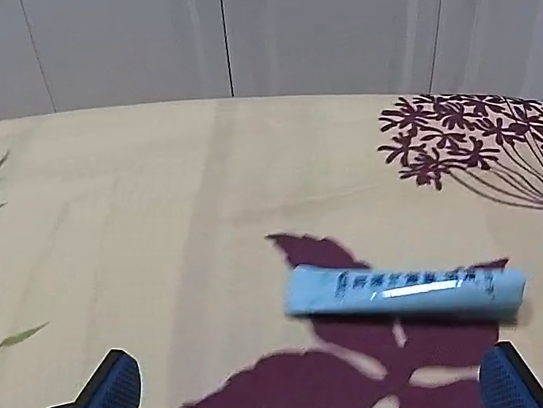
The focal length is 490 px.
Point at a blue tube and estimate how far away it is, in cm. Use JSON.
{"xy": [489, 294], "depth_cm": 16.2}
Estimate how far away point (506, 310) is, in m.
0.164
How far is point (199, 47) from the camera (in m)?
0.937
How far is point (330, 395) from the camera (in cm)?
15.2
